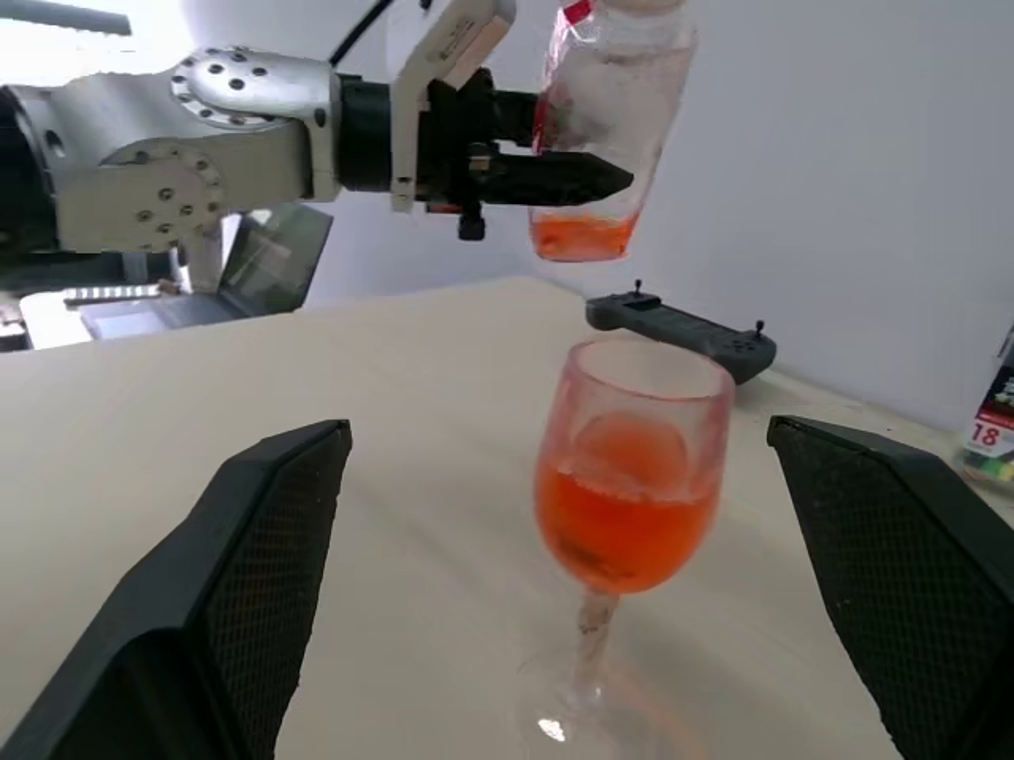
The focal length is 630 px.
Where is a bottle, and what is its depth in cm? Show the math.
Pixel: (610, 119)
Edges: (538, 116), (666, 138)
Apparent span = √((666 − 538)² + (138 − 116)²) = 130 px
Real span ≈ 6.2 cm
Depth = focal length × real span / apparent span = 630 × 6.2 / 130 = 30.0 cm
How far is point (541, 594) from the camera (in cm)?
34.6
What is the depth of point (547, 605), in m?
0.339
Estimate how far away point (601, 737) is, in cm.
26.9
